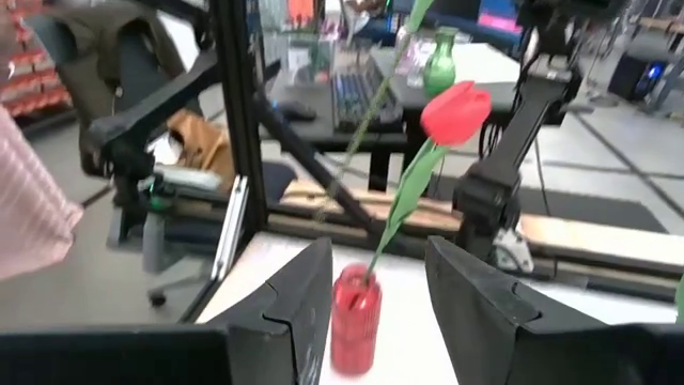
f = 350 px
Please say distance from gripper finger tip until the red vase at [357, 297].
24.3 cm
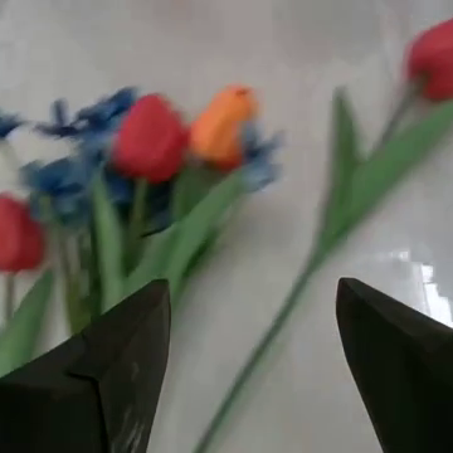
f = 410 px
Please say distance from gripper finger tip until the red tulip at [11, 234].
17.1 cm
